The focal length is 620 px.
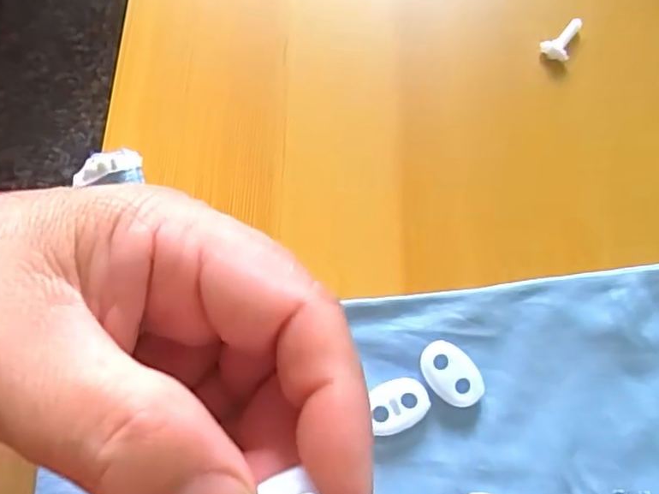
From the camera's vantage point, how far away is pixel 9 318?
0.370 ft

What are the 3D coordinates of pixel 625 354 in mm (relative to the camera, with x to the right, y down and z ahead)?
(97, 35, 203)

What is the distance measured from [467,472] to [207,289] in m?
0.117

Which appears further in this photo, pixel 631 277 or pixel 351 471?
pixel 631 277

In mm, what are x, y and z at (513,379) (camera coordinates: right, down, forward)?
(60, 43, 203)

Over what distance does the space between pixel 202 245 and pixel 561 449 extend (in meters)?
0.139

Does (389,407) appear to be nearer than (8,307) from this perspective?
No

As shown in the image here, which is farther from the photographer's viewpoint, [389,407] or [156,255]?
[389,407]

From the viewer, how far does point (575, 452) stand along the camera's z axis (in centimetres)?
19.6

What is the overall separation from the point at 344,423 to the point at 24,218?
7.6 cm

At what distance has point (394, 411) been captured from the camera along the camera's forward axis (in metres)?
0.198

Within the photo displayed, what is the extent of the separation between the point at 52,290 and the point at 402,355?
12.1 cm

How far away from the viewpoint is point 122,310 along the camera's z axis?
12.3 centimetres

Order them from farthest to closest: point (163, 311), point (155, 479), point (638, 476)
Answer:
point (638, 476) → point (163, 311) → point (155, 479)

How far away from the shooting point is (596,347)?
0.204m

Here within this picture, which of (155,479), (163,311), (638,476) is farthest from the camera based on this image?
(638,476)

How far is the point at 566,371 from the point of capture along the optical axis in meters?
0.203

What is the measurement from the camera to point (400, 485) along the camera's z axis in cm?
19.6

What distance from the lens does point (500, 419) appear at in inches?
7.87

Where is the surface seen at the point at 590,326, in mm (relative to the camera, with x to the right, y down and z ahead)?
(86, 26, 206)

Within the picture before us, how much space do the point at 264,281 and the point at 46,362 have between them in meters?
0.042

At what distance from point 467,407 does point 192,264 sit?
11.6 cm

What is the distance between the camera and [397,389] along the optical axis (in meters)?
0.201
